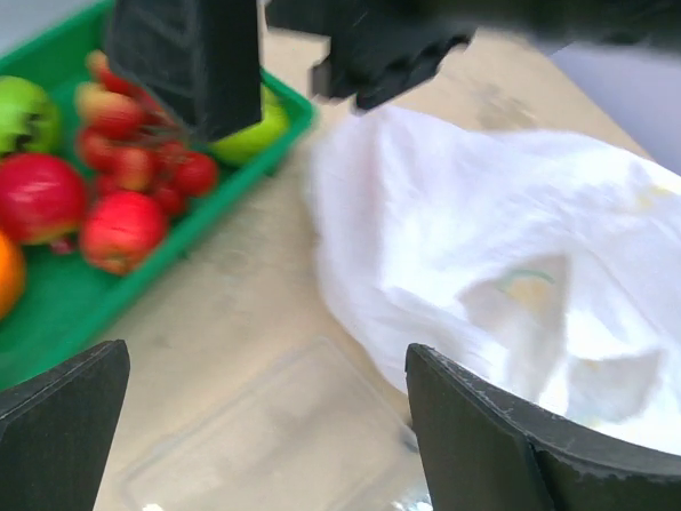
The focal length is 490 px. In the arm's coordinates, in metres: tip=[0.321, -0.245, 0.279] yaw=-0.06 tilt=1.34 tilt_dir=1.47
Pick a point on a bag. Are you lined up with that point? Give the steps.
Bag: at (523, 252)
Spot straight below the gripper: (224, 465)
Offset right in the image ≈ 0.168 m
Offset up in the image ≈ 0.104 m
Image right, in the arm's axes = (cos(yaw), sin(yaw)) = (cos(-0.06), sin(-0.06)) = (0.998, -0.060)
Image up, in the arm's axes = (-sin(yaw), cos(yaw)) = (0.060, 0.998)
Move = offset right × image right + offset up × image up = 0.168 × (0.998, -0.060) + 0.104 × (0.060, 0.998) = (0.174, 0.094) m
New position = tip + move = (0.321, -0.245) + (0.174, 0.094) = (0.495, -0.151) m
Length of the move = √(0.174² + 0.094²) = 0.198 m
Lined up (within 0.02 m)? 0.198 ≥ 0.02, so no
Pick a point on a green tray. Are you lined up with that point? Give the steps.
Green tray: at (75, 298)
Spot straight below the gripper: (224, 465)
Offset right in the image ≈ -0.131 m
Offset up in the image ≈ 0.125 m
Image right, in the arm's axes = (cos(yaw), sin(yaw)) = (cos(-0.06), sin(-0.06)) = (0.998, -0.060)
Image up, in the arm's axes = (-sin(yaw), cos(yaw)) = (0.060, 0.998)
Move = offset right × image right + offset up × image up = -0.131 × (0.998, -0.060) + 0.125 × (0.060, 0.998) = (-0.123, 0.133) m
New position = tip + move = (0.321, -0.245) + (-0.123, 0.133) = (0.198, -0.112) m
Length of the move = √((-0.123)² + 0.133²) = 0.181 m
Lined up (within 0.02 m)? 0.181 ≥ 0.02, so no
